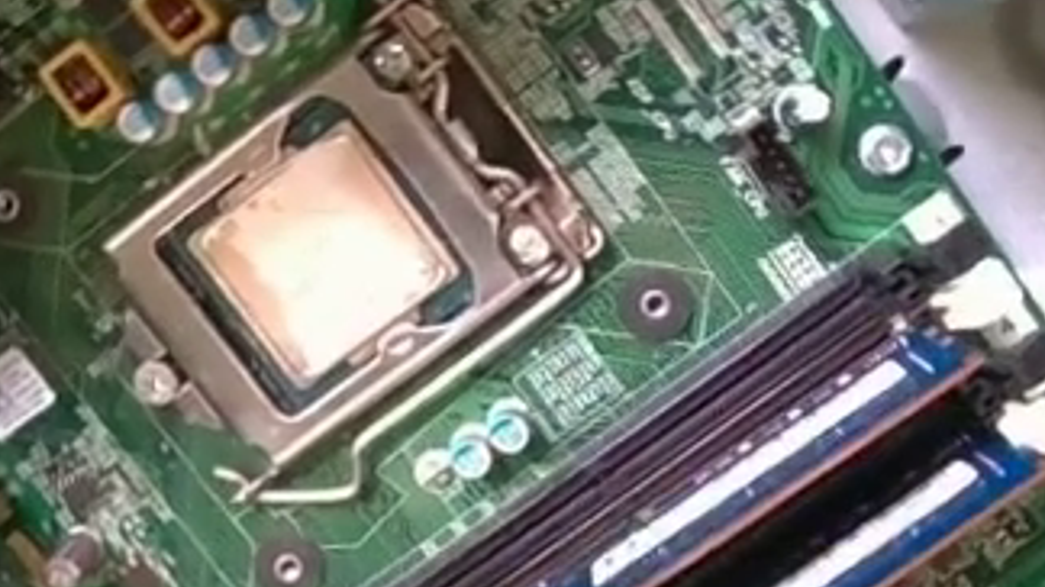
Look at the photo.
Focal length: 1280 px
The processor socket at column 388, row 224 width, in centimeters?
~4.9 cm
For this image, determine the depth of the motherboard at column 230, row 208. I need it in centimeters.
~20.1 cm
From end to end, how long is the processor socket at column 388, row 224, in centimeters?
~7.1 cm
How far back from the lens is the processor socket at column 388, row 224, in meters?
~0.200 m
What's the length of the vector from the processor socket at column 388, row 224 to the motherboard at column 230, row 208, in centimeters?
~2.5 cm
